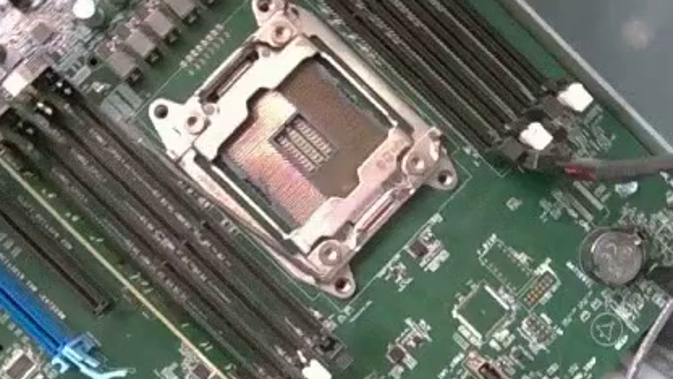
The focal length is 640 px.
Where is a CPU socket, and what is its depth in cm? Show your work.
Location: (296, 136)
Endpoints: (221, 65), (385, 222)
Size in pixels = sqrt((385 - 221)**2 + (222 - 65)**2) = 227 px
Real size ~ 8.4 cm
Depth = focal length * real size / size in pixels = 640 * 8.4 / 227 = 23.7 cm
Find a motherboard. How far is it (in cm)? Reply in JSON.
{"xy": [143, 200], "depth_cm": 23.6}
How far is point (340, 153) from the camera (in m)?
0.238
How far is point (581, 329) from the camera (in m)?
0.242
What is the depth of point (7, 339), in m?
0.240
